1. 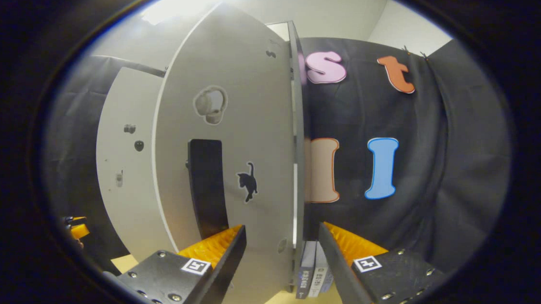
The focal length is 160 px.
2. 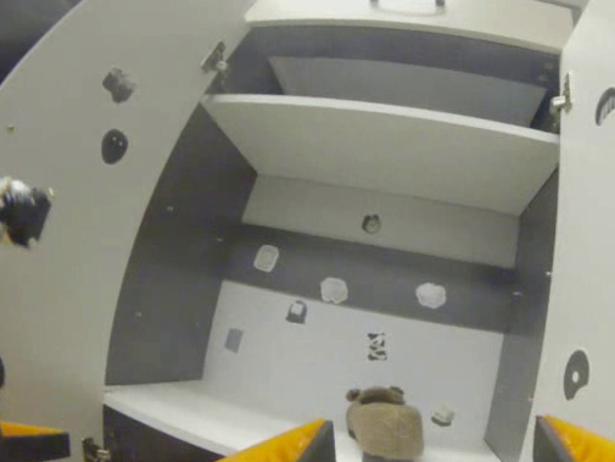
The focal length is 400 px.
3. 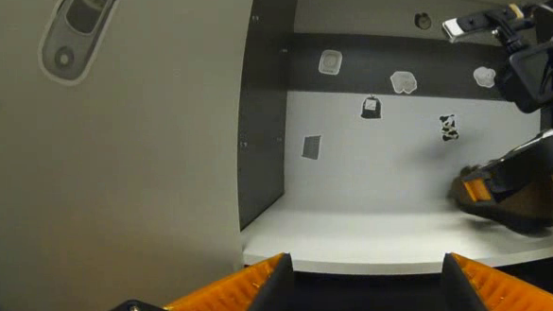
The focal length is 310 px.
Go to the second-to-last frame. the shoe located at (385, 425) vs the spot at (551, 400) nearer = spot at (551, 400)
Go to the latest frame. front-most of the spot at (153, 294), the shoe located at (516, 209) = spot at (153, 294)
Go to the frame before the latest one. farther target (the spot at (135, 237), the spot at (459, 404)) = spot at (459, 404)
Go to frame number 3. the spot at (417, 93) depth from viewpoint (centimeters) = 45.7
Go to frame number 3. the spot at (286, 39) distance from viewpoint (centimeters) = 45.8
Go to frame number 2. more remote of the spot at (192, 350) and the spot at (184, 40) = spot at (192, 350)
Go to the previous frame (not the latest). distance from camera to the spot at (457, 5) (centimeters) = 47.5
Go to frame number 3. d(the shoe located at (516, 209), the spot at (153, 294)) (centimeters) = 35.8
